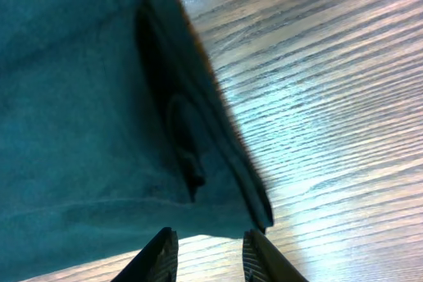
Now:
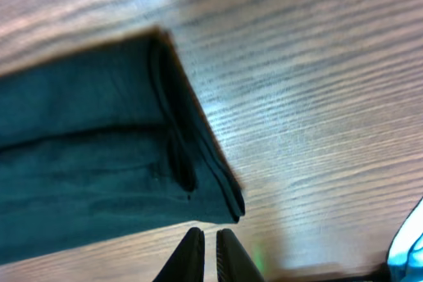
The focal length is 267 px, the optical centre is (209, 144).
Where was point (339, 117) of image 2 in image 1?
[381, 81]
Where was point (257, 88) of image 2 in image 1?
[255, 35]
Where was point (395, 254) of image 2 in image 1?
out of view
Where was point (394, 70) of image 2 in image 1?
out of view
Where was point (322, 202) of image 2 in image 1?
[354, 213]
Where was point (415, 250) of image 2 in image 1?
out of view
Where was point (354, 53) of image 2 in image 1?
out of view
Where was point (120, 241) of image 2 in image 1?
[96, 266]
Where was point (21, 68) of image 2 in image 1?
out of view
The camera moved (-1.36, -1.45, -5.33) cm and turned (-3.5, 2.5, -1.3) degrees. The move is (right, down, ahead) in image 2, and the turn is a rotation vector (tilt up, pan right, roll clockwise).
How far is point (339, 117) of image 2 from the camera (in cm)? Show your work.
Same point in image 1: (381, 81)
Lens distortion: small
With the camera's turn undone = (381, 81) rotated by (3.5, -2.5, 1.3) degrees = (369, 69)
Shift in y = 69 - 117 = -48 px
Pixels from centre = 69 - 144 = -75 px
Depth = (focal length × move down - pixels from centre × move ahead) / shift = (267 × (-1.45) - (-75) × (-5.33)) / (-48) = (-387.15 - 399.75) / (-48) = -786.9 / (-48) = 16.4 cm
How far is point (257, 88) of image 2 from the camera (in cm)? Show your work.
Same point in image 1: (255, 35)
Lens distortion: small
With the camera's turn undone = (255, 35) rotated by (3.5, -2.5, 1.3) degrees = (247, 17)
Shift in y = 17 - 88 = -71 px
Pixels from centre = 17 - 144 = -127 px
Depth = (focal length × move down - pixels from centre × move ahead) / shift = (267 × (-1.45) - (-127) × (-5.33)) / (-71) = (-387.15 - 676.91) / (-71) = -1064.06 / (-71) = 15.0 cm
